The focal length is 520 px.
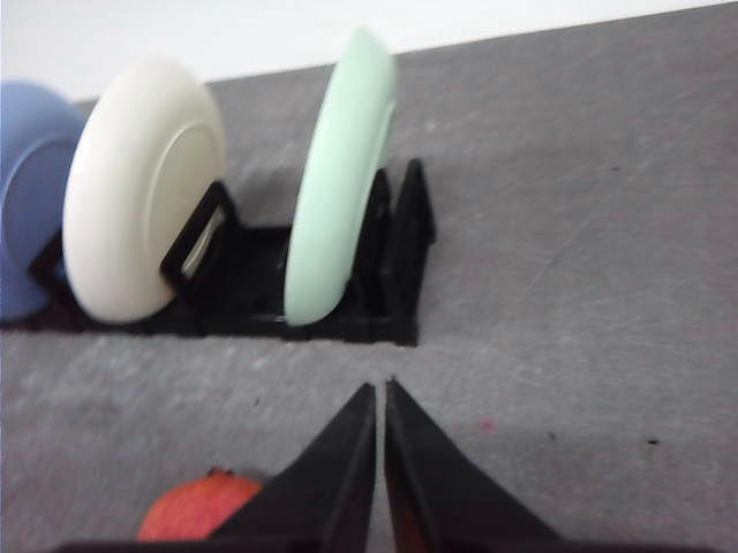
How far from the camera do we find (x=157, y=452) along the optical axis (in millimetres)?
356

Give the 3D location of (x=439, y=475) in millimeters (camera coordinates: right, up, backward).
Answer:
(10, -32, -82)

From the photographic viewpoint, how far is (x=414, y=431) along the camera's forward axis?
99mm

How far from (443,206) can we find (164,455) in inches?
11.53

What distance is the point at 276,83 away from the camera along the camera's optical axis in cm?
71.7

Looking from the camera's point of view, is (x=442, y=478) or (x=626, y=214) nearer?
(x=442, y=478)

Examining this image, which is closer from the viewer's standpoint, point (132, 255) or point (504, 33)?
point (132, 255)

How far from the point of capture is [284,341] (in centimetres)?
39.7

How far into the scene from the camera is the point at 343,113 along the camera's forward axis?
25.8 cm

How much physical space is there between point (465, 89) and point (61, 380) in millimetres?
489

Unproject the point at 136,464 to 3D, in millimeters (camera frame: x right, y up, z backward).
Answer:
(-163, -127, -352)

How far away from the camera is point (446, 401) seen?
33.3 centimetres

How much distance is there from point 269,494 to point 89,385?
398mm

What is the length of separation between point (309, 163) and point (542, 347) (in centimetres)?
19.6

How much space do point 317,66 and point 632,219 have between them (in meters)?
0.491

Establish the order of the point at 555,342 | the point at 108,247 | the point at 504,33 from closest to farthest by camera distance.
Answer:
the point at 108,247, the point at 555,342, the point at 504,33

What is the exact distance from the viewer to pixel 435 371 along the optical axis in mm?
350

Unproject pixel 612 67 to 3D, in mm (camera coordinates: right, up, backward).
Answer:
(246, 219, -551)

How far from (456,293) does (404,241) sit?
70 millimetres

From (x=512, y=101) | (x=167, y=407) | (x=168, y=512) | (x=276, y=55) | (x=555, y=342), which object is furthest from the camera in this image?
(x=276, y=55)

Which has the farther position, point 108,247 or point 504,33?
point 504,33

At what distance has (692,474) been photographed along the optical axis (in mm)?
273

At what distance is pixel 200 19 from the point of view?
2.332 feet
